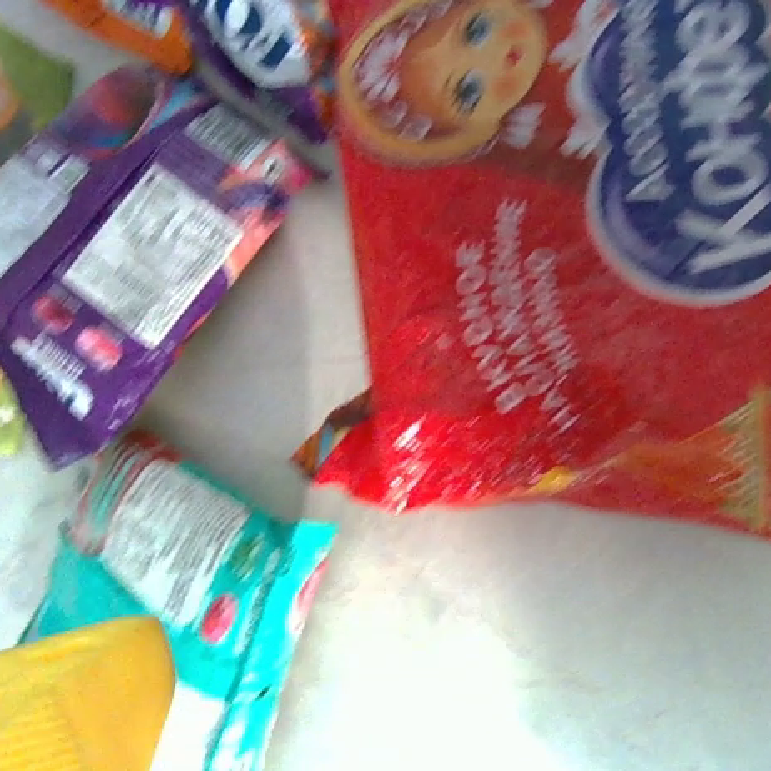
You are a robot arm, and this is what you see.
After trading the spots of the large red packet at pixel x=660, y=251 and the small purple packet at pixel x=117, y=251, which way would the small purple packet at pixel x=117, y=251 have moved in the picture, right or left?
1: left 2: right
2: right
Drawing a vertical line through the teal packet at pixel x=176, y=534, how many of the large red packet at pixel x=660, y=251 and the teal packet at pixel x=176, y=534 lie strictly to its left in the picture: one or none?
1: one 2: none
2: none
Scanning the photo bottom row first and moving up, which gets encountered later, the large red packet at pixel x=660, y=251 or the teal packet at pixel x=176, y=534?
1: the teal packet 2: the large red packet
2: the large red packet
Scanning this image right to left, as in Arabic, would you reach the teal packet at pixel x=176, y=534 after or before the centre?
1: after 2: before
1: after
